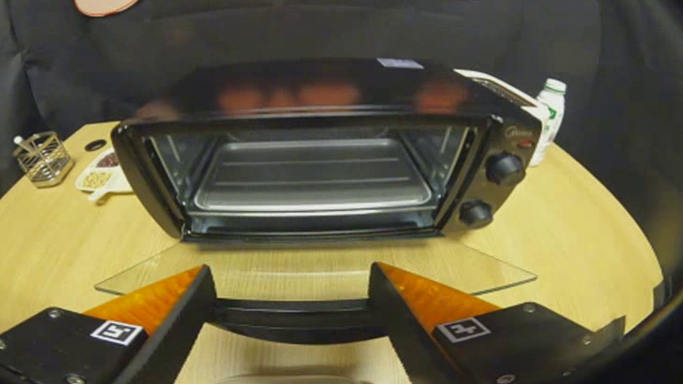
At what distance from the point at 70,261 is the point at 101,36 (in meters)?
0.776

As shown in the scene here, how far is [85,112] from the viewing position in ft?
2.389

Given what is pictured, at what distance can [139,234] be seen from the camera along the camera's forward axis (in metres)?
0.340

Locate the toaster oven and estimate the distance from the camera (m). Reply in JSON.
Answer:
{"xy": [322, 163], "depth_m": 0.377}

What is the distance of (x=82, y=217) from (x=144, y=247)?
0.151 m

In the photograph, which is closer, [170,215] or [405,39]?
[170,215]

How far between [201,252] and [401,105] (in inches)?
11.23

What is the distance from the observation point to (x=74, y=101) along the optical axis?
2.260 feet

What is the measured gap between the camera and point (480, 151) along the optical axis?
0.249 m

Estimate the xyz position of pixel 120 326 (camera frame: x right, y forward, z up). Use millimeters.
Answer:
(-67, 70, -53)

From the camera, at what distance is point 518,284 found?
310 mm

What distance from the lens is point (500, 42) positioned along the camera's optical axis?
0.693 meters

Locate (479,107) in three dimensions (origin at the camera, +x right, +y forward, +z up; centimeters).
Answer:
(12.6, 24.3, 8.1)

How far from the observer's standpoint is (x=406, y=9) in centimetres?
62.9

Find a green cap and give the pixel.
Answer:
(557,86)

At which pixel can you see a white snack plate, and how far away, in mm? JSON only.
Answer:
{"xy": [105, 176], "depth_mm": 420}

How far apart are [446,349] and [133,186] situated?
0.284 metres

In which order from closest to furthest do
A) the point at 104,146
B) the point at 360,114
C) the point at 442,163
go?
the point at 360,114
the point at 442,163
the point at 104,146

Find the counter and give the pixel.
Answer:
(33, 257)

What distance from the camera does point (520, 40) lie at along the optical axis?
68.5 cm

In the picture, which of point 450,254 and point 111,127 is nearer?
point 450,254

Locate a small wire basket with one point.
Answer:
(43, 156)
